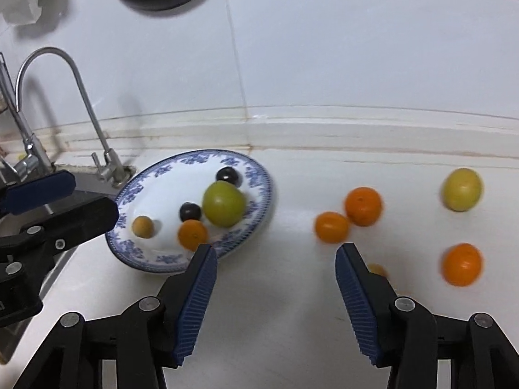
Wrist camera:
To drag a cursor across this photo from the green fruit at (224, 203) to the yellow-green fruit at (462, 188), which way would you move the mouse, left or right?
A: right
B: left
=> A: right
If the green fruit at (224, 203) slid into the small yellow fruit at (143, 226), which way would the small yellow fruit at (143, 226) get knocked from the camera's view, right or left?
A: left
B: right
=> A: left
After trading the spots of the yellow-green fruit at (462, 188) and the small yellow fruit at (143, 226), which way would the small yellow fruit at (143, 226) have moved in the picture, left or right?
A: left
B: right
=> B: right
